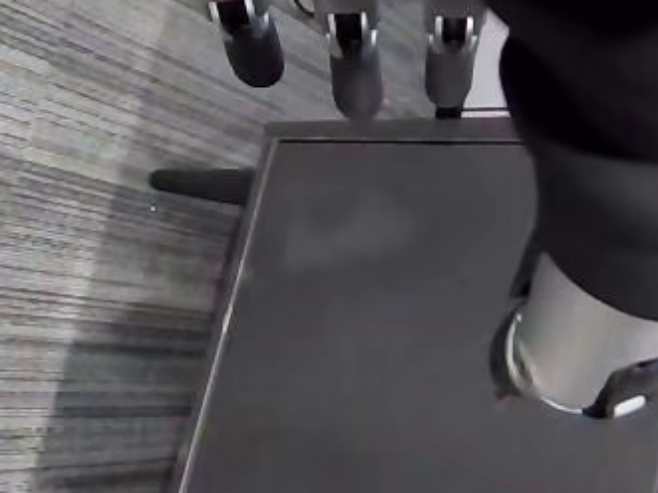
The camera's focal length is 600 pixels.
I'd like the distance from the camera to the dark flat panel seen at 414,384. Use a full sentence.
The scene depth at the dark flat panel seen at 414,384 is 0.338 m.
I want to know how far the dark flat panel seen at 414,384 is from the spot at pixel 303,330. Use a full sentence.
The dark flat panel seen at 414,384 and the spot at pixel 303,330 sit about 0.100 m from each other.
which one is more distant the spot at pixel 20,20 or the spot at pixel 88,462
Use a full sentence.
Comparing the spot at pixel 88,462 and the spot at pixel 20,20, the more distant object is the spot at pixel 88,462.
